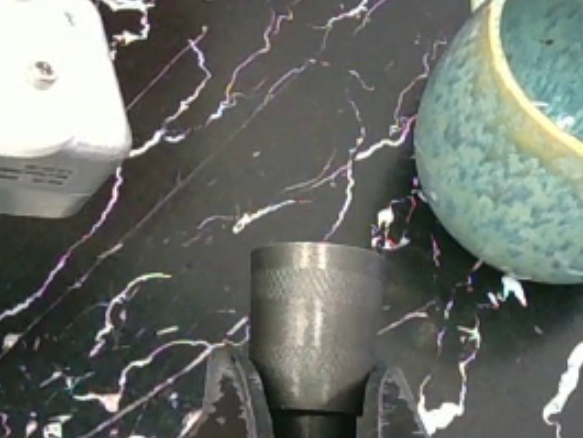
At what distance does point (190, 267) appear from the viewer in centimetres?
31.5

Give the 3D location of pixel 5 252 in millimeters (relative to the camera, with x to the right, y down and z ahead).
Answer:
(-100, 12, 306)

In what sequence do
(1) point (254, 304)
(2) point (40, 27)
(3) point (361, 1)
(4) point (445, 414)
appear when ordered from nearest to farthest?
(1) point (254, 304) < (2) point (40, 27) < (4) point (445, 414) < (3) point (361, 1)

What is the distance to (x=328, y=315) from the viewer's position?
0.128 m

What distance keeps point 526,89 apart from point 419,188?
0.066 metres

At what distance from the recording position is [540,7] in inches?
12.78

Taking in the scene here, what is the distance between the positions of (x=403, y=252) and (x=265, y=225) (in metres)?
0.054

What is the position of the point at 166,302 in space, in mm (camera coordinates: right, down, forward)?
(-44, 30, 306)

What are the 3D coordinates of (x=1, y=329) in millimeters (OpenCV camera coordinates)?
(-97, 37, 292)

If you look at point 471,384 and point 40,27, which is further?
point 471,384

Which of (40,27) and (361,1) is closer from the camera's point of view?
(40,27)

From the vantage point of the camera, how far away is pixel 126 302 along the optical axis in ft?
0.997

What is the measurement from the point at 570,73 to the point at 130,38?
0.598ft

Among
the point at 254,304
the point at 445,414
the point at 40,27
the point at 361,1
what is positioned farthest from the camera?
the point at 361,1

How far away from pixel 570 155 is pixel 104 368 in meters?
0.166

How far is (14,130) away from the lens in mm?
150

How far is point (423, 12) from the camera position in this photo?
0.400m

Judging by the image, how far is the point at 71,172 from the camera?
0.166m

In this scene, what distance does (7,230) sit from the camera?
31.1 centimetres

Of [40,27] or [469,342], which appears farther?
[469,342]

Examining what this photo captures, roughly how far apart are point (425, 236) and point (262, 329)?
21.4cm

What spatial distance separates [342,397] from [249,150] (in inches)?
8.89

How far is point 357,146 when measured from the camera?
1.163 ft
